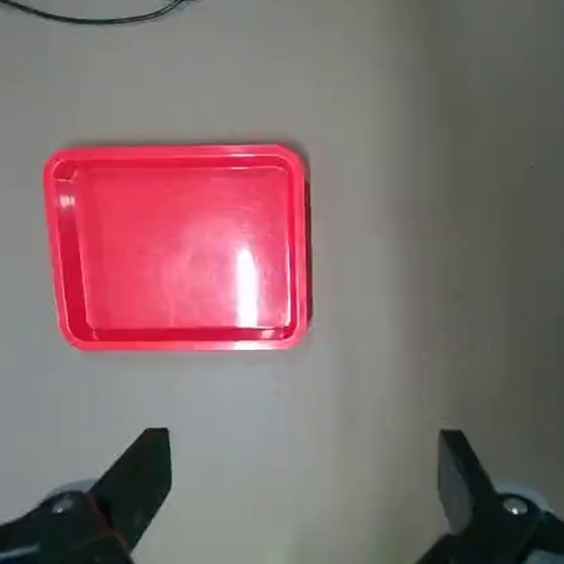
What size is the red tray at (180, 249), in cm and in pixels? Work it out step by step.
True size ≈ 33.8 cm
Edges: (51, 250), (307, 246)
Size in pixels = √((307 - 51)² + (250 - 246)²) = 256 px
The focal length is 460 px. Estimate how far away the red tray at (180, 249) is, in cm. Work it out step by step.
Distance from the camera = focal length × true size / size in pixels = 460 × 33.8 / 256 = 60.7 cm
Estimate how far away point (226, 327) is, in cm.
63.4
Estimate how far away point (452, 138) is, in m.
0.593
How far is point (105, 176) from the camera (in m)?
0.604
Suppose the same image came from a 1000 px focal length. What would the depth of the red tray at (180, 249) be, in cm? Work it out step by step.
Distance from the camera = focal length × true size / size in pixels = 1000 × 33.8 / 256 = 132.0 cm
